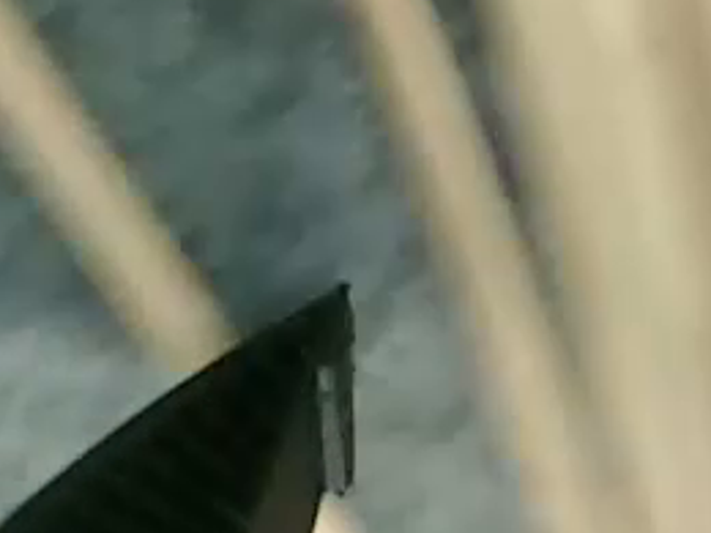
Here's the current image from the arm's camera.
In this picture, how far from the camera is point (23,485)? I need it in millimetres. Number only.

131

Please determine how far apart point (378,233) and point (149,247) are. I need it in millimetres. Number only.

23

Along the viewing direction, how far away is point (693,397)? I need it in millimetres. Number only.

126

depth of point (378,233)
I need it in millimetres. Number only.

126

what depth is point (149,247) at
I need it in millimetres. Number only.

125

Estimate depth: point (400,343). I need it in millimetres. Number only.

129

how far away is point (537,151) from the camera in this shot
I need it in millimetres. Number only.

123

